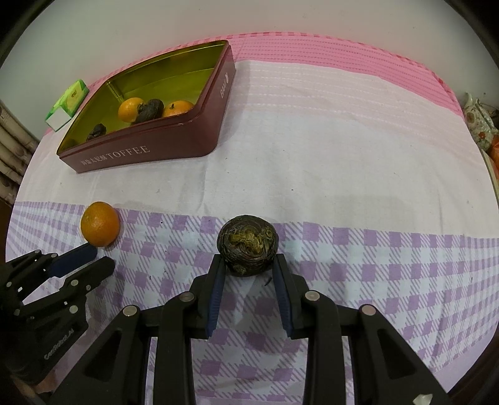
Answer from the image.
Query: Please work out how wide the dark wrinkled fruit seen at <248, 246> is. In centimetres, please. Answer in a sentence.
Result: Side to side, the width of the dark wrinkled fruit seen at <248, 246> is about 3.6 cm.
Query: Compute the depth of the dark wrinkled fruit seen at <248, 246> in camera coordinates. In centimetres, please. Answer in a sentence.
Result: The distance between the lens and the dark wrinkled fruit seen at <248, 246> is 11.0 cm.
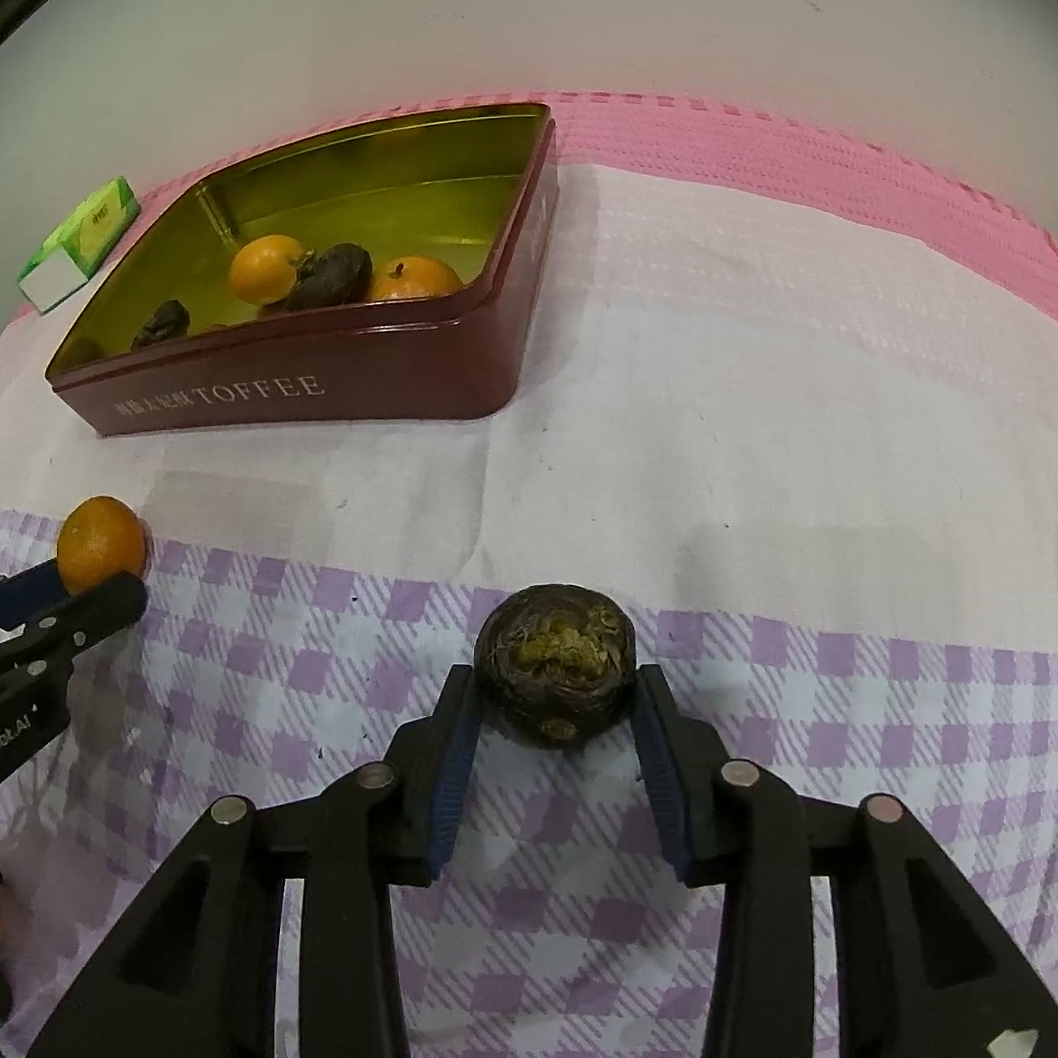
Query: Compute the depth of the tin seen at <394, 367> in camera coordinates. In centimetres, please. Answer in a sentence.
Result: The distance between the lens and the tin seen at <394, 367> is 13.7 cm.
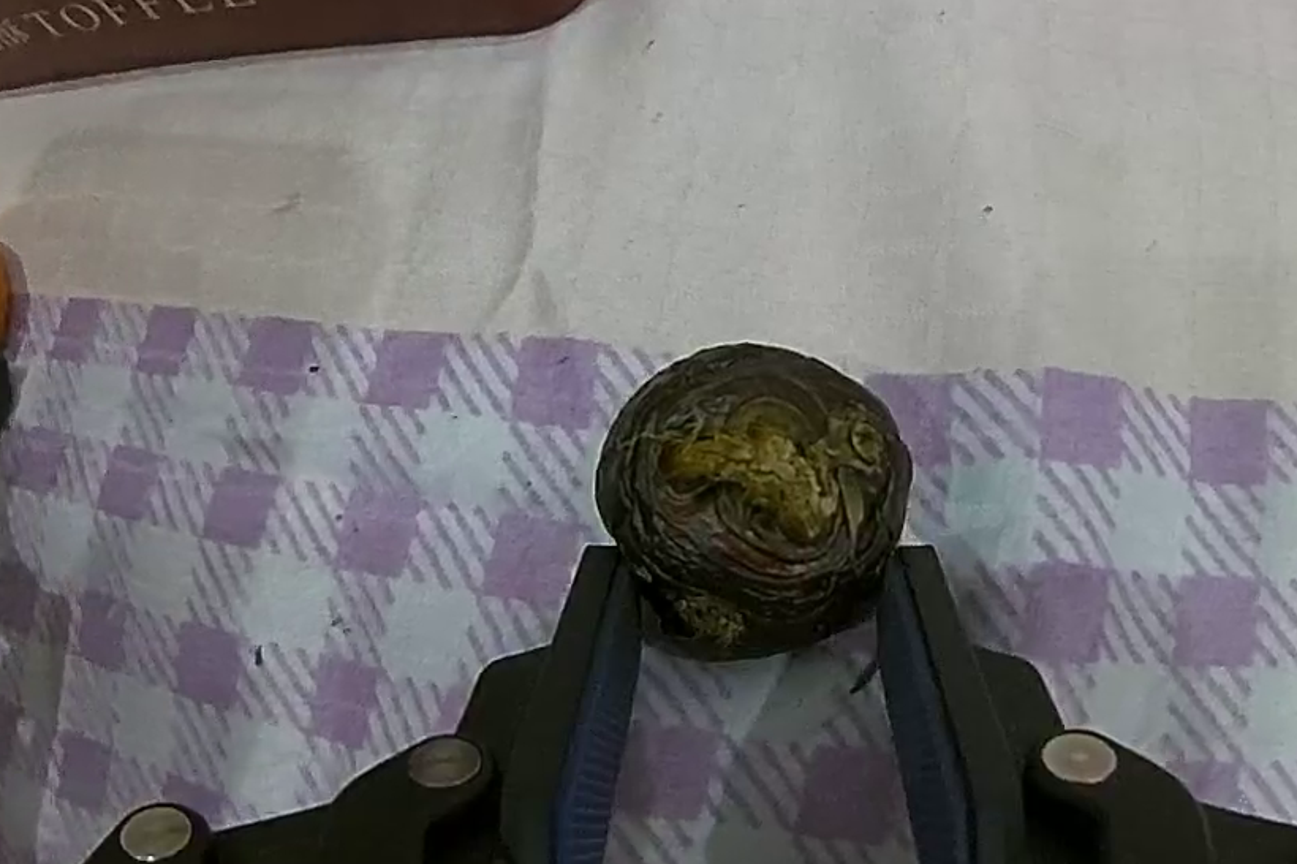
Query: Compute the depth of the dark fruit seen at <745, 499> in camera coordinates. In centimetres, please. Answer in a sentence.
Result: The distance between the lens and the dark fruit seen at <745, 499> is 11.0 cm.
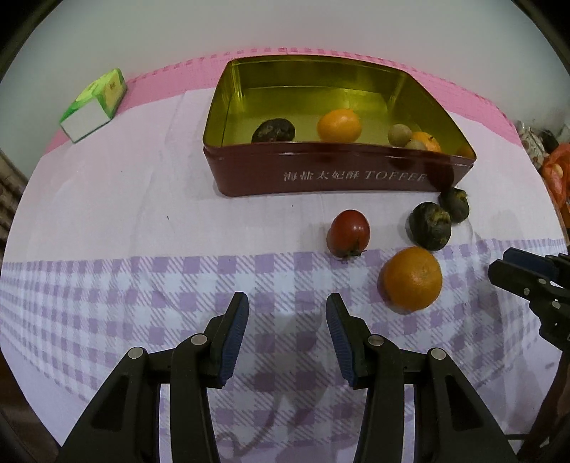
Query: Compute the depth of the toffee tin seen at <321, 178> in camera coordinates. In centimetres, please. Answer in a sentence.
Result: The distance between the lens and the toffee tin seen at <321, 178> is 15.4 cm.
